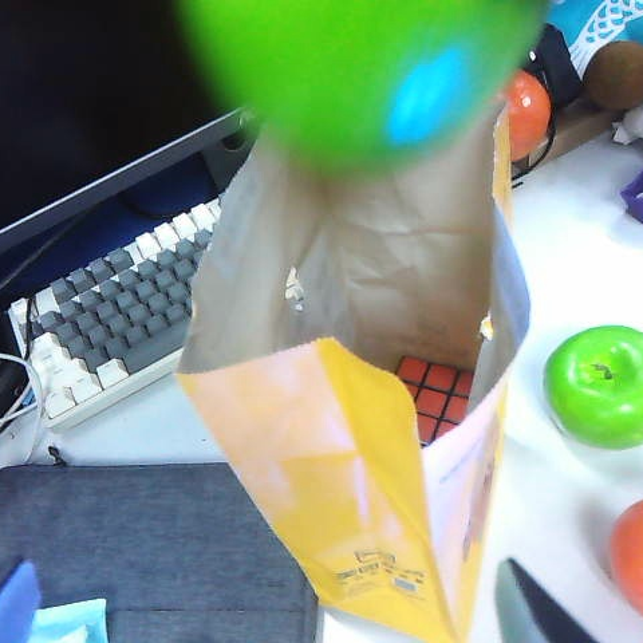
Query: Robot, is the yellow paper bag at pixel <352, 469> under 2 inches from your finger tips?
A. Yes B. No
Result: B
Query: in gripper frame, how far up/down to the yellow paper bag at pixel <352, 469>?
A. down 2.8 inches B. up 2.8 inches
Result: A
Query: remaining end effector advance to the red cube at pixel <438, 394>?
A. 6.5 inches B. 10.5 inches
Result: B
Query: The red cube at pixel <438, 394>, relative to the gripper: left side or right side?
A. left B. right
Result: B
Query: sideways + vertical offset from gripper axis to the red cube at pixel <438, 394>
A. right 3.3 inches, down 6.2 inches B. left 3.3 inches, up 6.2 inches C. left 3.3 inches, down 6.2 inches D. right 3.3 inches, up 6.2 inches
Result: A
